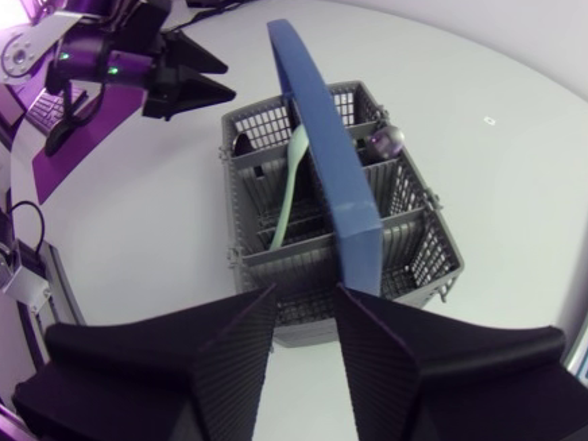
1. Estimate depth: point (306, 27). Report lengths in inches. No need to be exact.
roughly 24 in
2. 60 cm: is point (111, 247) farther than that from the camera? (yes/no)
no
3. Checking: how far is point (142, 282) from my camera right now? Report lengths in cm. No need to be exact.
roughly 35 cm
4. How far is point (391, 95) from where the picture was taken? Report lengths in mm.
roughly 444 mm
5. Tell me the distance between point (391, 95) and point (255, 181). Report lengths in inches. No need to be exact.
roughly 12 in
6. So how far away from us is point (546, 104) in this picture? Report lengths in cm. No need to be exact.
roughly 39 cm
